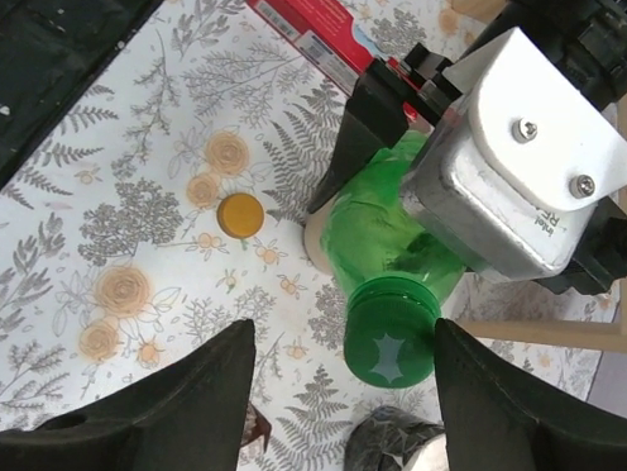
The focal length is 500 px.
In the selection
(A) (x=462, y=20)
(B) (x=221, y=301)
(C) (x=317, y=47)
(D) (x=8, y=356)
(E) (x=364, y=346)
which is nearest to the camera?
(E) (x=364, y=346)

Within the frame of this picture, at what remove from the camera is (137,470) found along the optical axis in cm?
6.7

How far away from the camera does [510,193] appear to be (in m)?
0.112

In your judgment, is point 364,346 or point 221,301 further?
point 221,301

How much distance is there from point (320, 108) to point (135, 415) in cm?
45.1

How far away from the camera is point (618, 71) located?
0.556 ft

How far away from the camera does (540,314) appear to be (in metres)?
0.628

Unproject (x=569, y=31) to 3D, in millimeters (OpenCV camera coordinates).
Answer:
(88, -70, 168)

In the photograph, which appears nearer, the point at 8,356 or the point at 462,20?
the point at 8,356

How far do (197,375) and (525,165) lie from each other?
8.4 centimetres

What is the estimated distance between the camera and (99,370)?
38.8cm

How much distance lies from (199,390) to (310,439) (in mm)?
406

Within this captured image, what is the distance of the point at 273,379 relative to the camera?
0.452m

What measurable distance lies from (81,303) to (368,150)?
0.939 feet

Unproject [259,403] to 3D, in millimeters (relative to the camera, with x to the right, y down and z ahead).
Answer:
(-48, 151, 444)

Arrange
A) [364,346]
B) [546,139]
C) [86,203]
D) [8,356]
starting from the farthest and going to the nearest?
[86,203] > [8,356] > [364,346] > [546,139]

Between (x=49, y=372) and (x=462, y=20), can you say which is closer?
(x=49, y=372)

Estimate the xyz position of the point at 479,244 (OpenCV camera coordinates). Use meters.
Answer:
(0.041, 0.002, 0.122)

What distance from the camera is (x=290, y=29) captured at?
472mm

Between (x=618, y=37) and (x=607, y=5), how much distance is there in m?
0.011

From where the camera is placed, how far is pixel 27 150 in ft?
1.267

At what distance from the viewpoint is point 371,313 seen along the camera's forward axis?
148mm

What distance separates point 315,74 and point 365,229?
349mm
